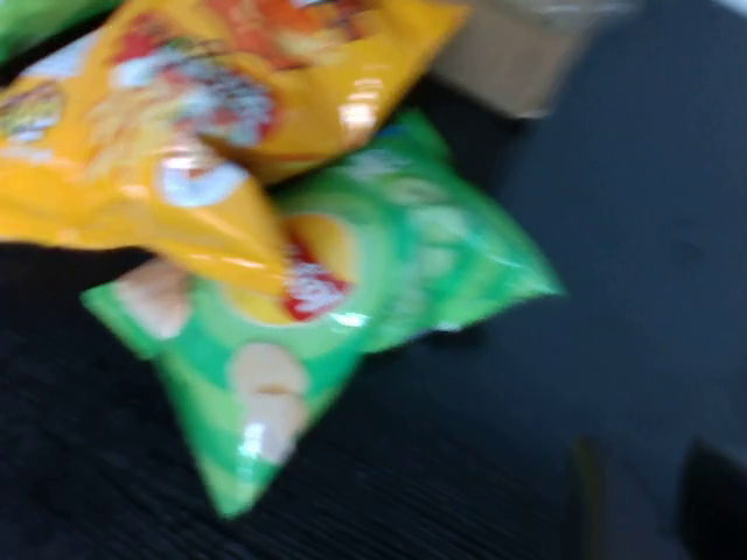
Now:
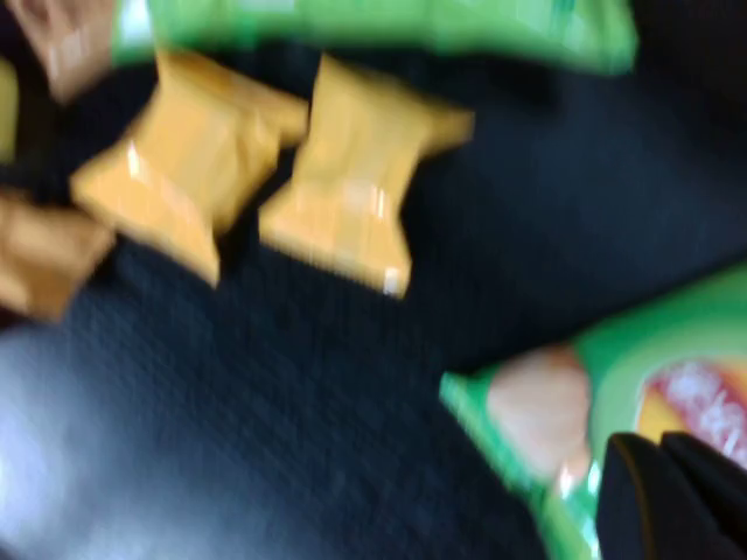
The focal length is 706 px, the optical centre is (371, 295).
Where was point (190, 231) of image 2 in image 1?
out of view
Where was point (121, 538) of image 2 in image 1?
out of view
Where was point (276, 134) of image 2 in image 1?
out of view
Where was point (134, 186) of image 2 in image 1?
out of view
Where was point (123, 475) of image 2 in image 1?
out of view
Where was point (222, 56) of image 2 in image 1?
out of view
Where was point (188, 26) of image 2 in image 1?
out of view
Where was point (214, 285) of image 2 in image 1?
out of view
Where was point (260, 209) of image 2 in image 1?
out of view
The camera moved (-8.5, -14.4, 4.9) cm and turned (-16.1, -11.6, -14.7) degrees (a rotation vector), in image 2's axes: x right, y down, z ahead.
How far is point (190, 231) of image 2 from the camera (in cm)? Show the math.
In image 1: out of view, so can't triangulate
Depth ≈ 29.0 cm
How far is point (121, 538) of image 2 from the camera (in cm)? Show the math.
In image 1: out of view, so can't triangulate
Depth ≈ 29.7 cm
